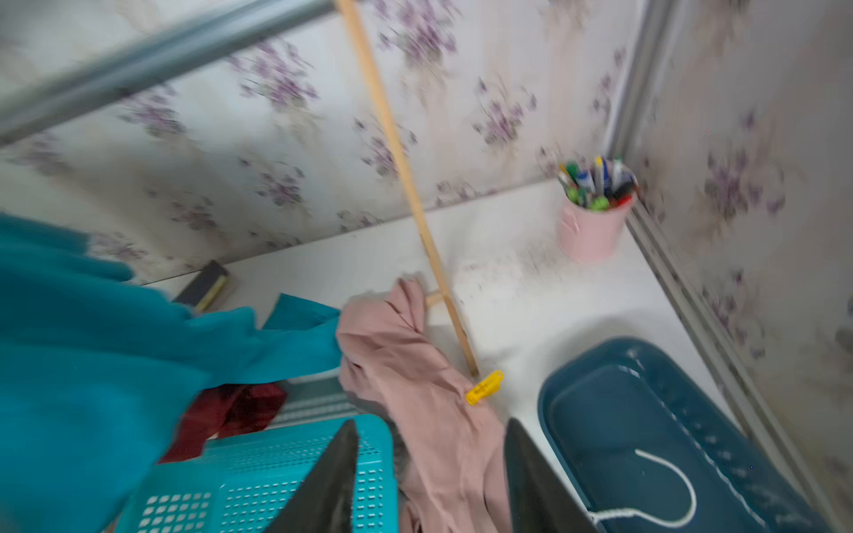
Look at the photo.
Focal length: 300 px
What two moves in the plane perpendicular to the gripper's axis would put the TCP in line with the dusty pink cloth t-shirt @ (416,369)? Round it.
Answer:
left 1 inch, then down 8 inches
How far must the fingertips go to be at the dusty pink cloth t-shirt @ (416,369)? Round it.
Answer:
12 inches
